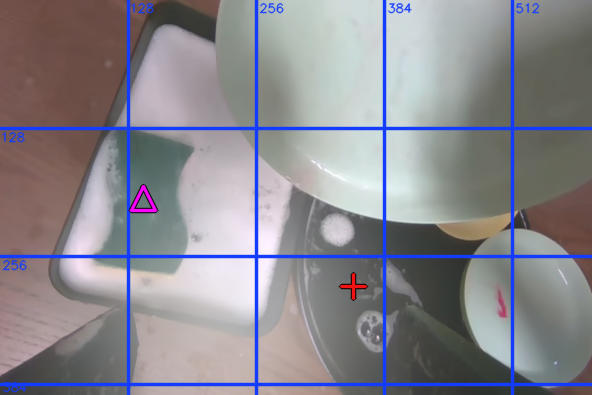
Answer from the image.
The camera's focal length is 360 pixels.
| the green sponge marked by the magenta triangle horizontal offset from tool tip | left by 4.0 inches |
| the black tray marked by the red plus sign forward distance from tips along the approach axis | 9.1 inches |
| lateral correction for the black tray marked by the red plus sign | right by 3.7 inches |
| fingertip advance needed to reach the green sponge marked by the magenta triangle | 7.6 inches |
